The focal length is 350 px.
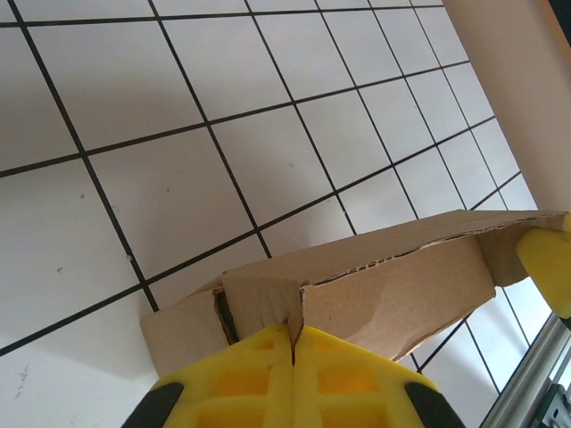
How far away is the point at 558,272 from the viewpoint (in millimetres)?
159

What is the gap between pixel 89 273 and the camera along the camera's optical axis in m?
0.23

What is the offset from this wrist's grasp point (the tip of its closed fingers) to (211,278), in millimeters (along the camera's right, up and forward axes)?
(-57, -14, 177)

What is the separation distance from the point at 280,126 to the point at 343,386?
29.5 cm

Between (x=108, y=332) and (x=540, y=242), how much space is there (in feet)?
0.82

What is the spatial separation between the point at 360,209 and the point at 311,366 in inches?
12.23

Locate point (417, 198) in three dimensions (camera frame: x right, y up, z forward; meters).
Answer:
(0.159, 0.021, 0.420)

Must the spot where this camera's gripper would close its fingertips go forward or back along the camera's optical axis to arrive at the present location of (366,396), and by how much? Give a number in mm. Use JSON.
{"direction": "back", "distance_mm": 34}

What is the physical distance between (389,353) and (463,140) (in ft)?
1.43

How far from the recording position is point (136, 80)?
0.28m

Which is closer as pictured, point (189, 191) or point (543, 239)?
point (543, 239)

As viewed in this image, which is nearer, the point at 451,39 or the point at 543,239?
the point at 543,239

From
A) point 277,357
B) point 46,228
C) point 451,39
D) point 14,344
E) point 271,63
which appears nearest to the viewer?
point 277,357

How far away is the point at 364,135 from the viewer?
1.306 ft

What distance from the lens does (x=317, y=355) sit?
0.242 ft

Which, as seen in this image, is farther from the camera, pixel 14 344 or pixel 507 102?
pixel 507 102

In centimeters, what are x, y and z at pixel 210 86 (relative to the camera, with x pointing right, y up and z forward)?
(-6.5, 11.4, 31.0)

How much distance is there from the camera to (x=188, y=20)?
0.32 metres

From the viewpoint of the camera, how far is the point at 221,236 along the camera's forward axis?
11.13 inches

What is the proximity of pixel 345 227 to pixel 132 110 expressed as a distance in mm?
217

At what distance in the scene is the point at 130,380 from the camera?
0.23 meters

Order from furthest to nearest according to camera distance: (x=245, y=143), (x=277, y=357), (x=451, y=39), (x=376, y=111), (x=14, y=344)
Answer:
(x=451, y=39) > (x=376, y=111) > (x=245, y=143) > (x=14, y=344) > (x=277, y=357)

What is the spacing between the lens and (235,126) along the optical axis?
314 mm

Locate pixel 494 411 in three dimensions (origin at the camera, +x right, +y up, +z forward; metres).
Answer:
(0.241, -0.224, 0.399)

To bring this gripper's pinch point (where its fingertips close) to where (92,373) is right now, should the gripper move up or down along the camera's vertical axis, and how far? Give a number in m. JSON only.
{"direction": "down", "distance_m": 0.064}

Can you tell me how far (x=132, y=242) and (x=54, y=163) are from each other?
0.07 meters

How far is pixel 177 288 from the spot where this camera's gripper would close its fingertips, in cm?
18.1
